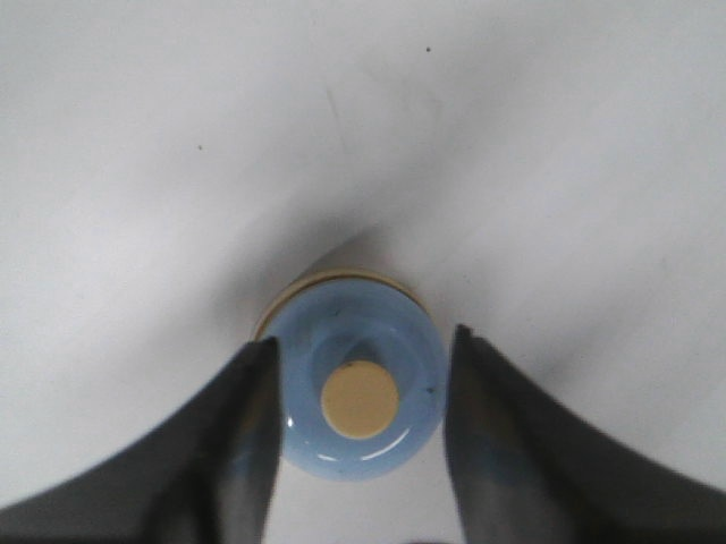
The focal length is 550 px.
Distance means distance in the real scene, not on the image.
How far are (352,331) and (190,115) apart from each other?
0.281 feet

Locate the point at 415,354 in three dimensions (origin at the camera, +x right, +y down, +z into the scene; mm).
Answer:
(14, 29, 152)

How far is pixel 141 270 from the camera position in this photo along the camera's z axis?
0.17m

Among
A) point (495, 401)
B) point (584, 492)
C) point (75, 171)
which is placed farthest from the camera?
point (75, 171)

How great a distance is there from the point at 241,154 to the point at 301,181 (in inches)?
0.81

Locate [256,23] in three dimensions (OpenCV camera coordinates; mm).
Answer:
(-34, -70, 176)

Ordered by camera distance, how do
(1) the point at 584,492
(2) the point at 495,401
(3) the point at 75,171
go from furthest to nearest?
(3) the point at 75,171 > (2) the point at 495,401 > (1) the point at 584,492

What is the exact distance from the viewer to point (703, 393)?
199mm

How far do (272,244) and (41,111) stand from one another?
79mm

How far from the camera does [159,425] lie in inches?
3.32

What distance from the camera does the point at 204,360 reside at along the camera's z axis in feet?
0.58

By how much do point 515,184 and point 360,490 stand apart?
0.11 meters

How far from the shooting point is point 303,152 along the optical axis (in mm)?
179

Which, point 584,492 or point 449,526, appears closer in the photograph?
point 584,492

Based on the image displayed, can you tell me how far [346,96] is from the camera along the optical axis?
0.18 meters

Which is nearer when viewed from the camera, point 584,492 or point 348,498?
point 584,492

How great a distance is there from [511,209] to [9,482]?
0.18 meters

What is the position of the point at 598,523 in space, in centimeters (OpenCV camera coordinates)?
(2.5, 3.0, 6.1)

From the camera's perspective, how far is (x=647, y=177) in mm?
194

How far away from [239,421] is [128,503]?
0.091 feet

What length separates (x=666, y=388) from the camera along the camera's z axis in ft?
0.65

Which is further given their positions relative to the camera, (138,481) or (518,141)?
(518,141)

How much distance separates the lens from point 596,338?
0.634 ft
